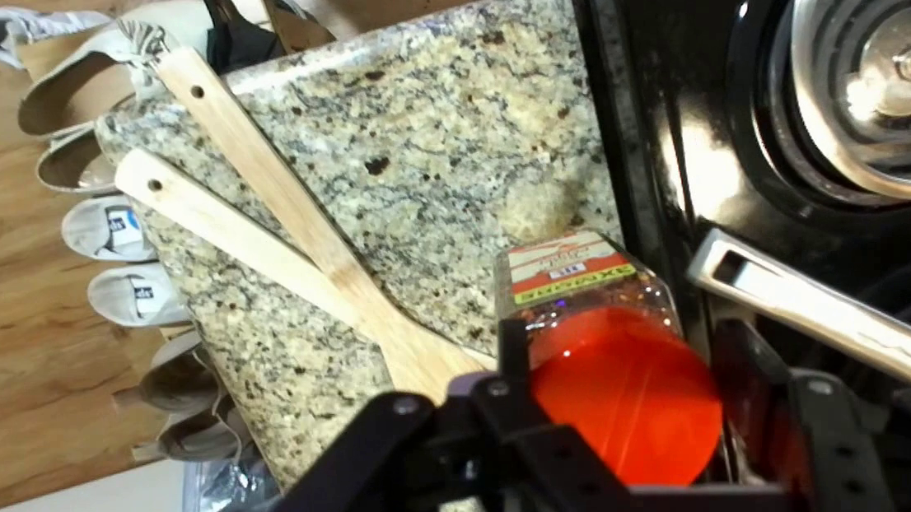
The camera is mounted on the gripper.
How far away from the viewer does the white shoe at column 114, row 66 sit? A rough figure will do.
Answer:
The white shoe at column 114, row 66 has a depth from the camera of 25 inches.
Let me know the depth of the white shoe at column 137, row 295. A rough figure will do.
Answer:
Looking through the camera, the white shoe at column 137, row 295 is about 29 inches away.
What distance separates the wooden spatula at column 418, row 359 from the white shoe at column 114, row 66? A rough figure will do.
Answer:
The straight-line distance between the wooden spatula at column 418, row 359 and the white shoe at column 114, row 66 is 21 inches.
